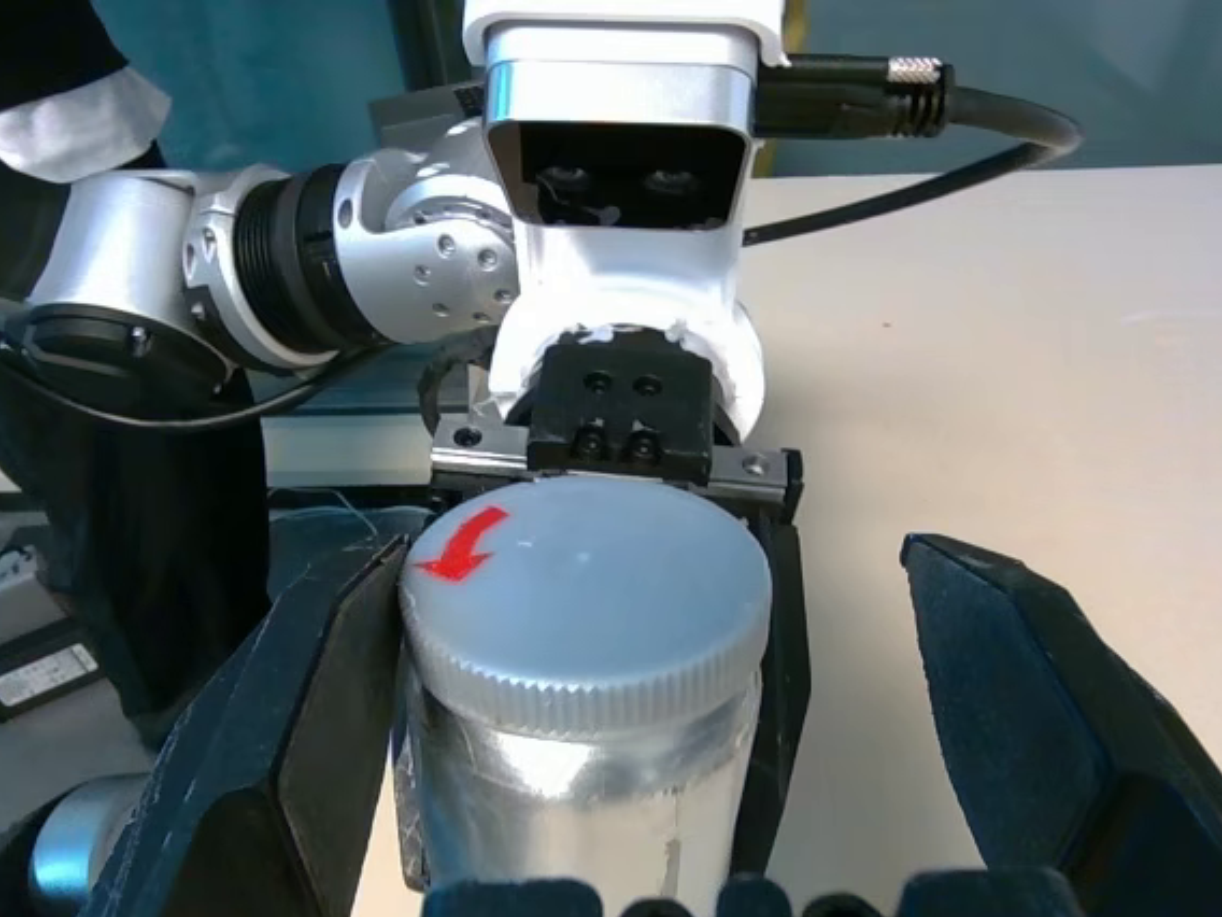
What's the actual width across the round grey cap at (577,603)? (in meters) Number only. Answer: 0.048
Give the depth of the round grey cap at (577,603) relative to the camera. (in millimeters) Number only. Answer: 109
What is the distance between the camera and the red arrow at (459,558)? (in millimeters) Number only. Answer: 118
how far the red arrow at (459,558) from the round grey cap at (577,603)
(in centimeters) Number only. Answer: 2.0
